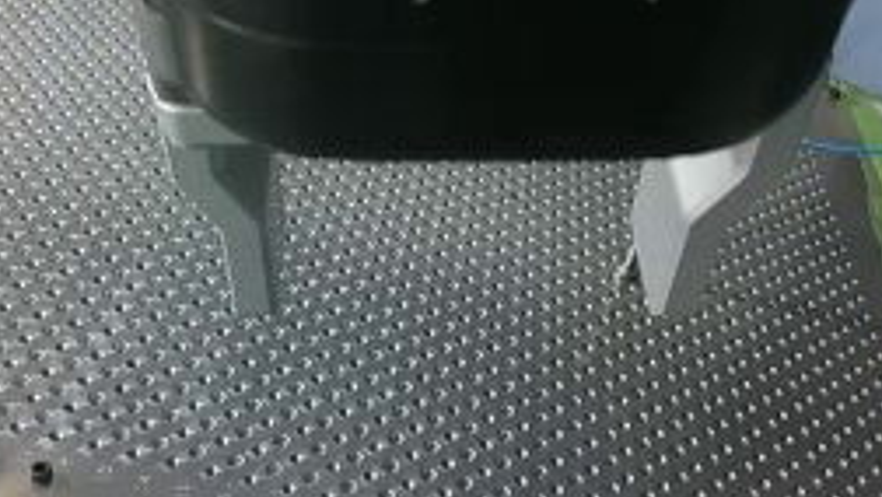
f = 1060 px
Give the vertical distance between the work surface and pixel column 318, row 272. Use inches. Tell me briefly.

It's 0.0 in up.

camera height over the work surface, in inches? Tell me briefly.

It's 16.9 in up.

